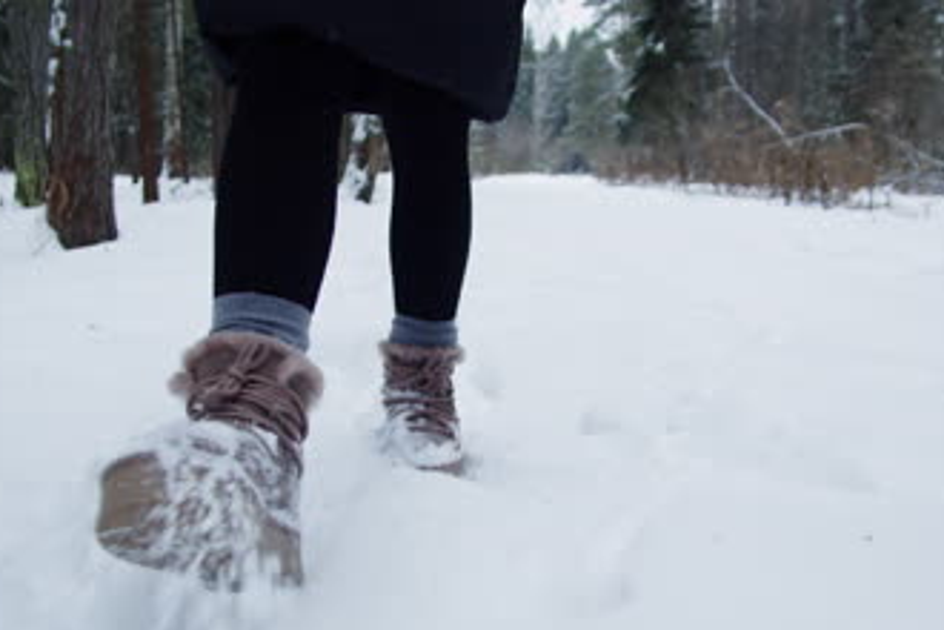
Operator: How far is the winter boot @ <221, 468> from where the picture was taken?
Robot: ~0.724 meters
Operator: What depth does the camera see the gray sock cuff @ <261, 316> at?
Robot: ~0.859 meters
